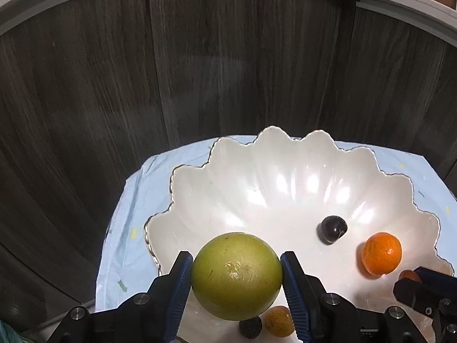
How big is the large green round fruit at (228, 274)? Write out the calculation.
Actual size ≈ 4.4 cm
Endpoints: (192, 265), (280, 289)
Size in the image = √((280 − 192)² + (289 − 265)²) = 91 px
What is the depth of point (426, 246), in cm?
17.1
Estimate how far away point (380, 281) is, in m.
0.192
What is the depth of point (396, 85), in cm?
35.6
